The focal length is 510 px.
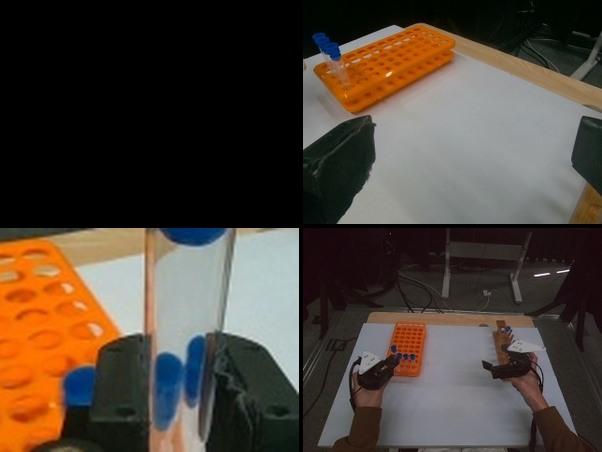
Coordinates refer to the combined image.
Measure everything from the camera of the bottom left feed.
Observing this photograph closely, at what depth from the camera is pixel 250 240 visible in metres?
0.482

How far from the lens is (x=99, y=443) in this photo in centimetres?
7.9

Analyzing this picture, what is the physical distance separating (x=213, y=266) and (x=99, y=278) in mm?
343

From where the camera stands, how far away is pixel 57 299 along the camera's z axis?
294mm

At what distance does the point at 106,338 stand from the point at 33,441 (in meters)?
0.079

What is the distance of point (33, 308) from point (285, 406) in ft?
0.742

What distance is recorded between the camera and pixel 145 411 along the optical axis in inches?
3.17

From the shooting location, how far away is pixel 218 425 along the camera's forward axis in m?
0.091

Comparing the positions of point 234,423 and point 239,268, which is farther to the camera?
point 239,268

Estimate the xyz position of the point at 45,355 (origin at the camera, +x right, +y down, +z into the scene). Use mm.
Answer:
(-52, 8, 254)

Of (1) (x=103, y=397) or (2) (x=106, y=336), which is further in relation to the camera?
(2) (x=106, y=336)

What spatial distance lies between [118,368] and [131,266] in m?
0.339

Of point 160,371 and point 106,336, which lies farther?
point 106,336

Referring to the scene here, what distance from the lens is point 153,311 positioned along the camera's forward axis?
75 mm

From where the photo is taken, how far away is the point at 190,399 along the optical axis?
3.24 inches

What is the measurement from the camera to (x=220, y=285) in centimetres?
7.3

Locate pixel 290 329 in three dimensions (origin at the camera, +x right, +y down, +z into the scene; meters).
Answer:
(0.102, -0.007, 0.373)
